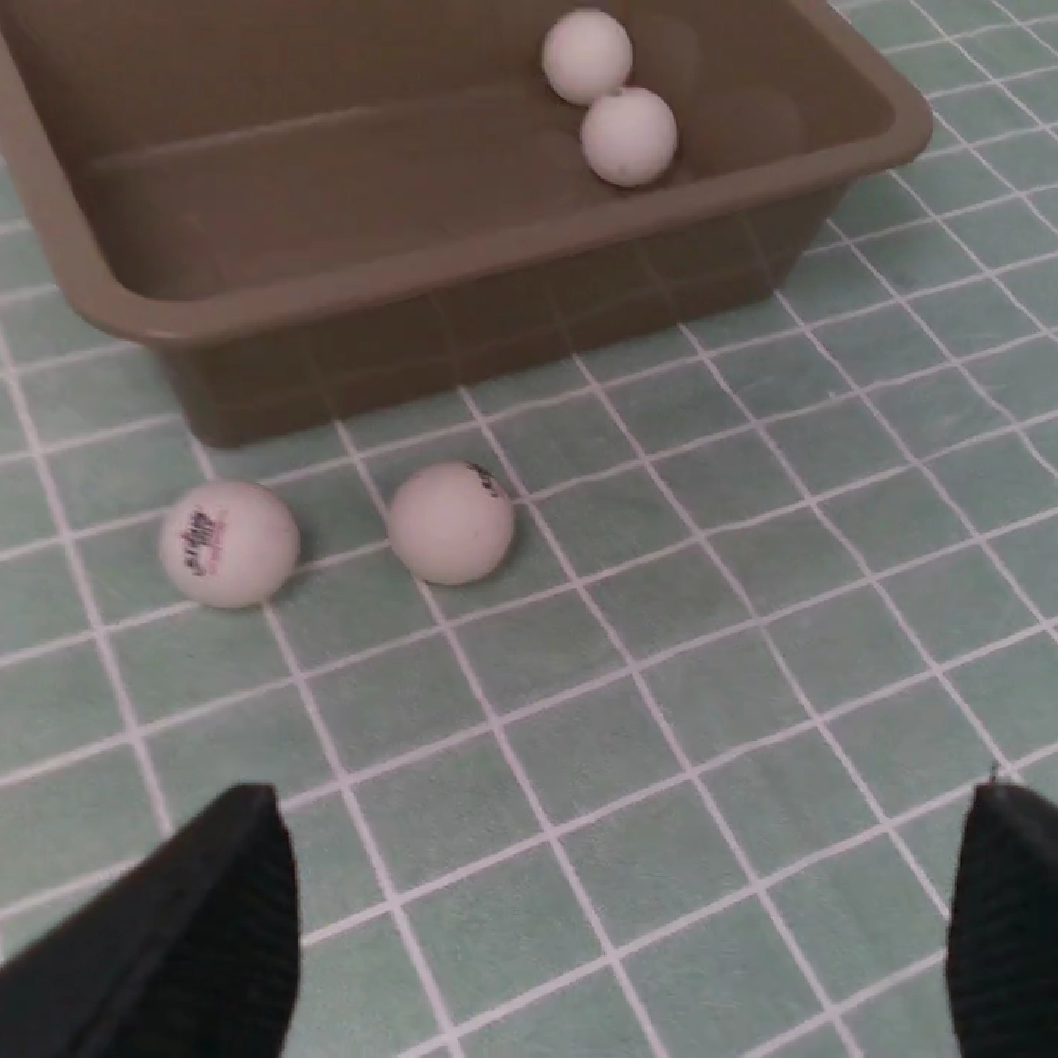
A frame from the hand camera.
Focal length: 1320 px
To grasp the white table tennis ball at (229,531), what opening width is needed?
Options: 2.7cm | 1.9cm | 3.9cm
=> 3.9cm
